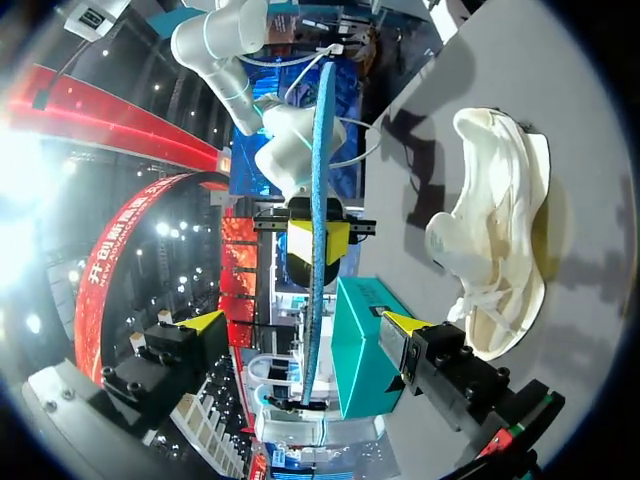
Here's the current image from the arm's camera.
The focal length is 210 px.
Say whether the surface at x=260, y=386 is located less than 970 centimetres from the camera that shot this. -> Yes
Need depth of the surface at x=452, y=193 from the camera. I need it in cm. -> 32.0 centimetres
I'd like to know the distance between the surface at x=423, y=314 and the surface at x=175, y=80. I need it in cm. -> 678.0 centimetres
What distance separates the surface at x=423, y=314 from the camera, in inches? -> 15.6 inches
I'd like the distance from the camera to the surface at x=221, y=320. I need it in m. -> 0.101 metres
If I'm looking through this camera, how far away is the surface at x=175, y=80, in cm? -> 363.9 centimetres
